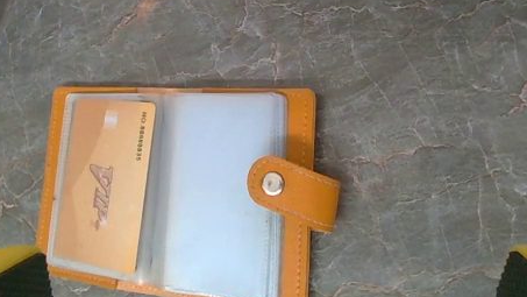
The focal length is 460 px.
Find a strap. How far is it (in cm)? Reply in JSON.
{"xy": [284, 186], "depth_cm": 18.6}
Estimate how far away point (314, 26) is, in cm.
21.7
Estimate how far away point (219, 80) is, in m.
0.232
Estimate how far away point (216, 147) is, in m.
0.216
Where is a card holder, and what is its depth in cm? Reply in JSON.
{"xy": [222, 239], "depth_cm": 20.9}
